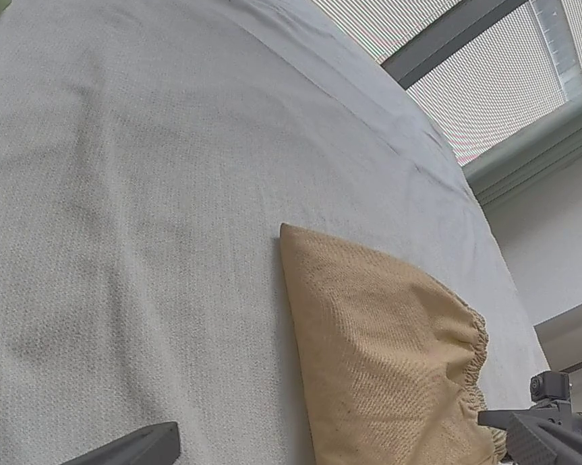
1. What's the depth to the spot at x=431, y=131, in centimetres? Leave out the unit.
125.6
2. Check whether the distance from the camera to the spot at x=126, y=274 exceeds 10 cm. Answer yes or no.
Yes.
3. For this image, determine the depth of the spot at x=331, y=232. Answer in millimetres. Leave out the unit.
364
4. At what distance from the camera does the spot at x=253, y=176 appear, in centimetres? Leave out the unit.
32.1
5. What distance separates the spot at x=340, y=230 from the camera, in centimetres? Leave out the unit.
37.8
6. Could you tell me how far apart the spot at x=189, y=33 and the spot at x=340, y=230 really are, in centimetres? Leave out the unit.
28.0
